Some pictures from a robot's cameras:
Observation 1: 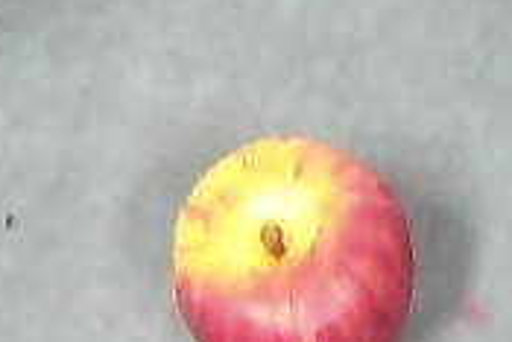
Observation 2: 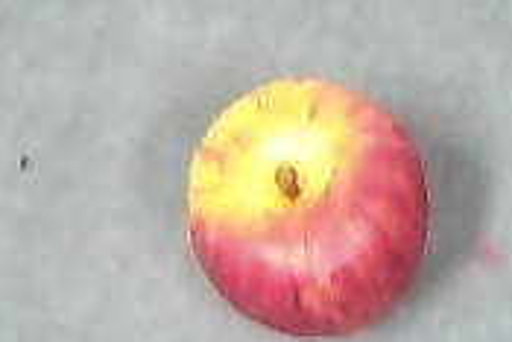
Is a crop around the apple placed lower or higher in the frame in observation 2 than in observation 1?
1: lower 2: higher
2: higher
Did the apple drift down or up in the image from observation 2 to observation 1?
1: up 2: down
2: down
